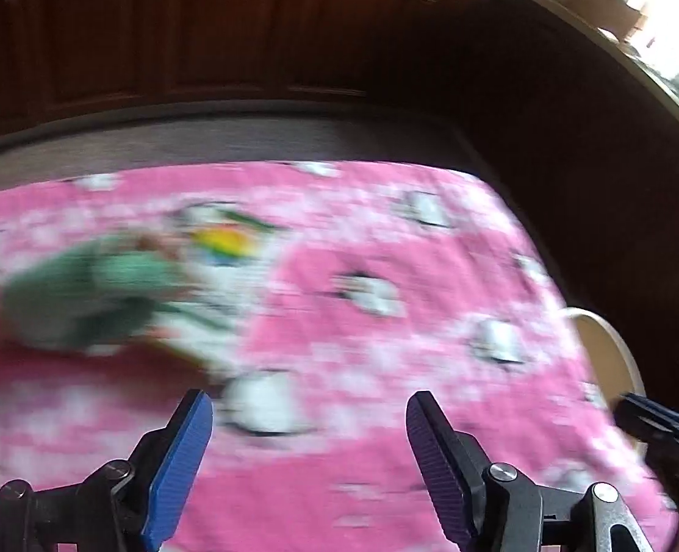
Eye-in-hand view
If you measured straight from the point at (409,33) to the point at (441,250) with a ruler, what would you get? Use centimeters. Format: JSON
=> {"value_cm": 116.1}
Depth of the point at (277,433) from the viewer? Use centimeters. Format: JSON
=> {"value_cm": 19.6}
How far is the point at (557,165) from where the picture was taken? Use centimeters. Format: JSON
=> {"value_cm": 112.6}
